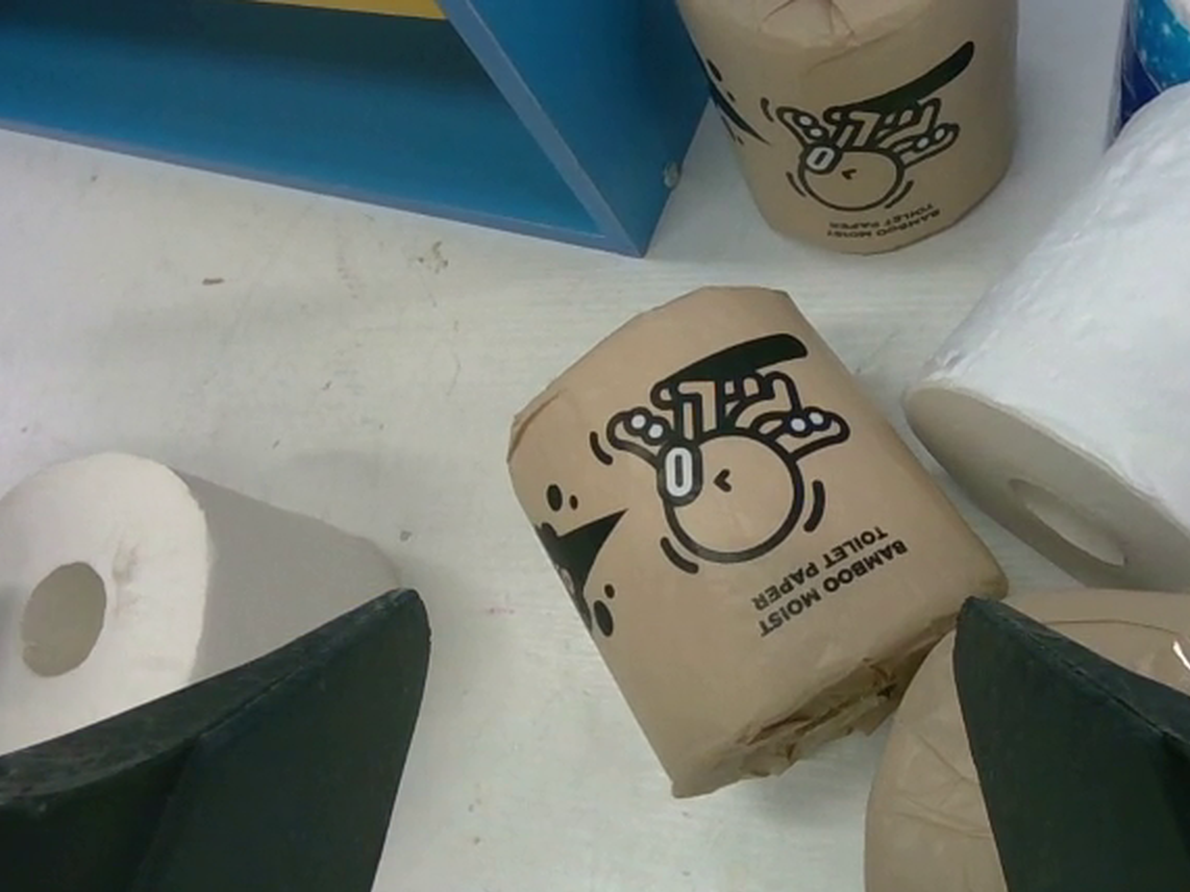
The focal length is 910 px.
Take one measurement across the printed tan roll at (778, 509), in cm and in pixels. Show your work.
Real size ≈ 9.8 cm
Edge pixels: (580, 615), (904, 443)
Size in pixels = √((904 - 580)² + (615 - 443)²) = 367 px
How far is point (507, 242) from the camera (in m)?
0.393
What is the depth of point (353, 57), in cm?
44.0
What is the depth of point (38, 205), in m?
0.495
